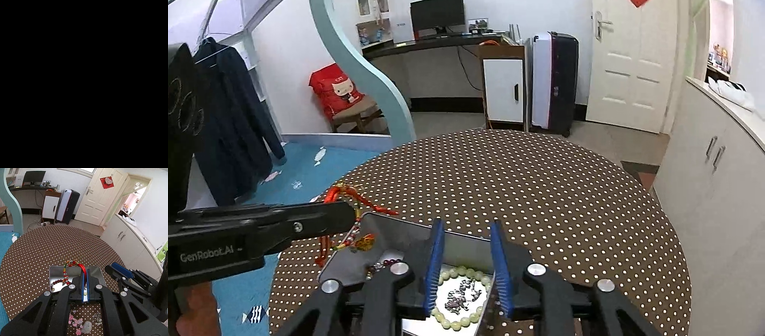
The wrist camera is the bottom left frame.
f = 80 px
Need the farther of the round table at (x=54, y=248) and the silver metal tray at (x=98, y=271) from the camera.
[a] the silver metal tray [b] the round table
b
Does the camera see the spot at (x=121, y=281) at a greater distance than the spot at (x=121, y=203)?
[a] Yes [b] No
b
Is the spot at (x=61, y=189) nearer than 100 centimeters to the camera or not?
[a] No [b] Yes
a
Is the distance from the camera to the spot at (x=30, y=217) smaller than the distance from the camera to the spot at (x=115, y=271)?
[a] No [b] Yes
a
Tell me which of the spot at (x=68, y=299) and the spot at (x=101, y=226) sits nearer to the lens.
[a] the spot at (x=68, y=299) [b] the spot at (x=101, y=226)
a
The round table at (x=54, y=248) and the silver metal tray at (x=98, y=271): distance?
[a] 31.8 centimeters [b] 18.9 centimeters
b
